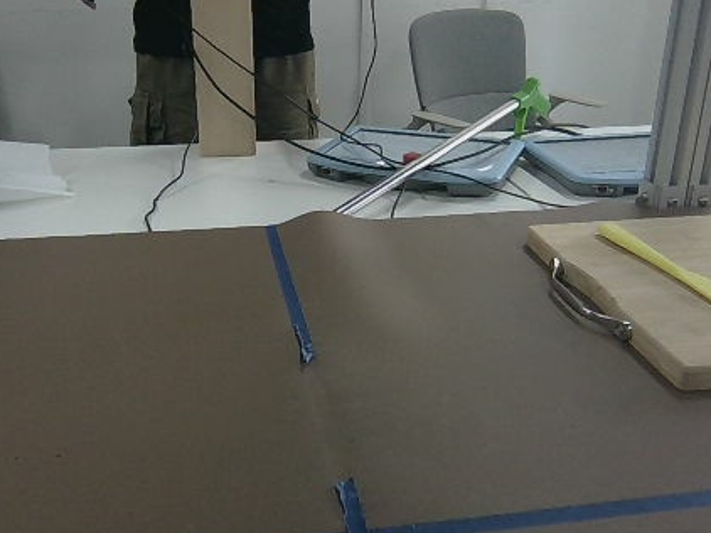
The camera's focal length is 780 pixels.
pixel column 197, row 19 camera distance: 1.20 m
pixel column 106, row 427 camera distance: 0.43 m
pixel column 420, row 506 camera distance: 0.38 m
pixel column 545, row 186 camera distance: 1.16 m
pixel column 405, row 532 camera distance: 0.37 m
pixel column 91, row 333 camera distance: 0.52 m
